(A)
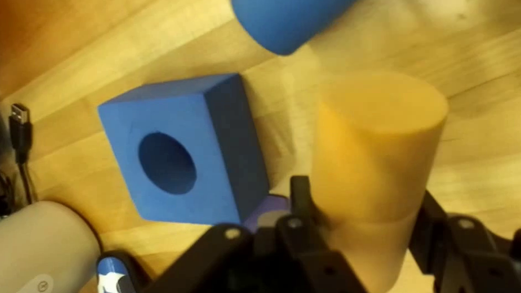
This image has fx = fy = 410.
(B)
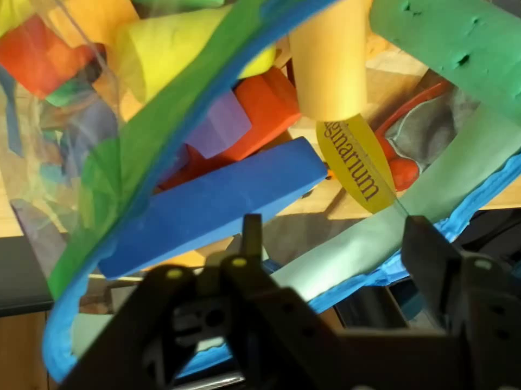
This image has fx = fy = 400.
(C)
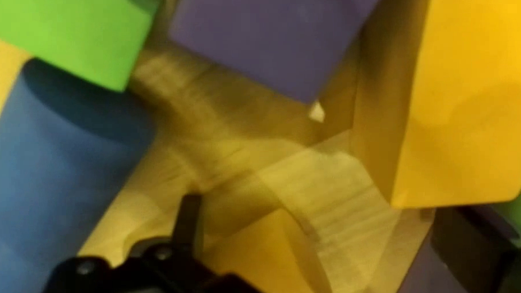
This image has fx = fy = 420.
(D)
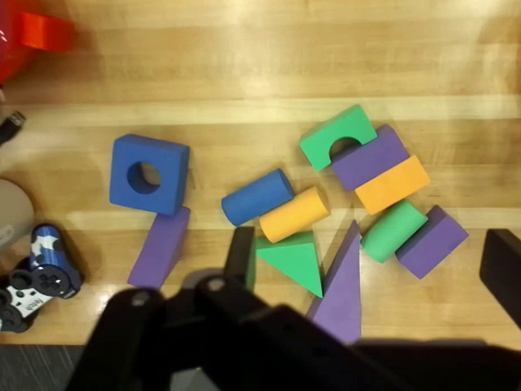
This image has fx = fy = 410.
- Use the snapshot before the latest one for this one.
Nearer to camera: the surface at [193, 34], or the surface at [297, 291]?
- I'd say the surface at [193, 34].
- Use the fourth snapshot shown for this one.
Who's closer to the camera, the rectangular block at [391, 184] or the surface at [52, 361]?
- The rectangular block at [391, 184] is in front.
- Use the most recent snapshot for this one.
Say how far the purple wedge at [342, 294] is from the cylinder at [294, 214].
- Somewhere around 12.0 centimeters.
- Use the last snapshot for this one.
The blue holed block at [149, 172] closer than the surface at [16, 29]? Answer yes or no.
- no
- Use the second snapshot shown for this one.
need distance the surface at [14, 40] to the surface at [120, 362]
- That's roughly 21.1 centimeters.
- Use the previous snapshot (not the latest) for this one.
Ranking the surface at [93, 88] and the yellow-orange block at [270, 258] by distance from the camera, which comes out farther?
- The yellow-orange block at [270, 258] is more distant.
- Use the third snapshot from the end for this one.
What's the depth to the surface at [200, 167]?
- 27.2 centimeters.
